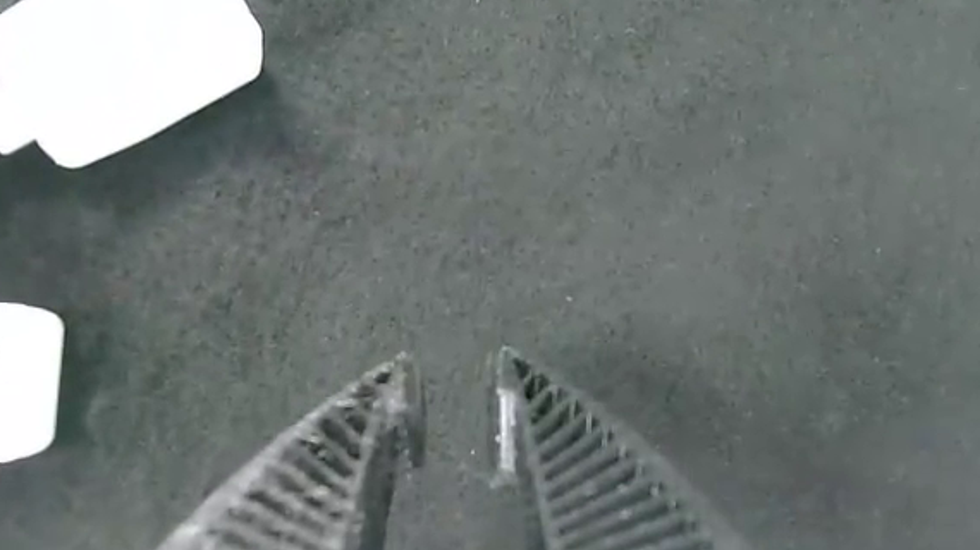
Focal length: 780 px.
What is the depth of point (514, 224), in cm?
18.5
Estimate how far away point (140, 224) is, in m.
0.171
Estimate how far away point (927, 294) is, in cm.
20.1
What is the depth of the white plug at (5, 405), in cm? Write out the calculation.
True span ≈ 3.0 cm
Opposite edges: (5, 305), (5, 461)
Apparent span = 461 - 305 = 156 px
Depth = focal length * true span / apparent span = 780 * 3.0 / 156 = 15.0 cm
